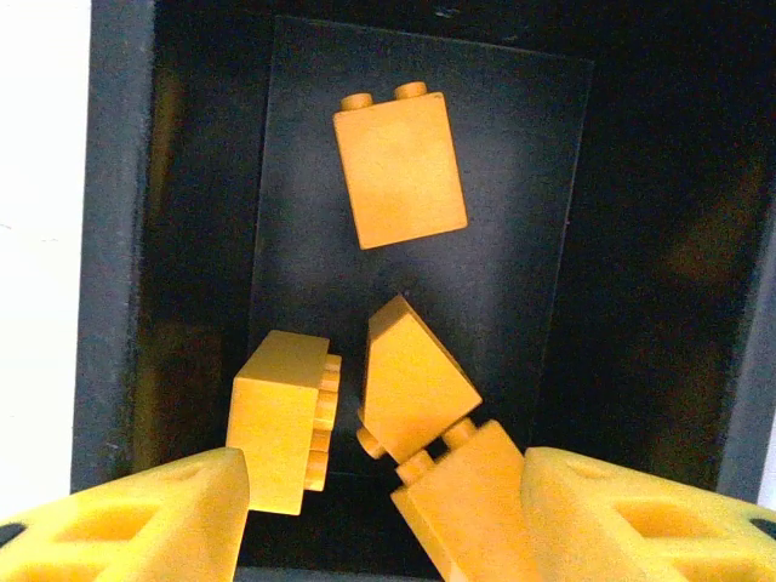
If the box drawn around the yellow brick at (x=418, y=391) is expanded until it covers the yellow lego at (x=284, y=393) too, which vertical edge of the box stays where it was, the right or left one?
Right.

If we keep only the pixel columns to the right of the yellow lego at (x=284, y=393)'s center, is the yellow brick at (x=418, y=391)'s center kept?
Yes.

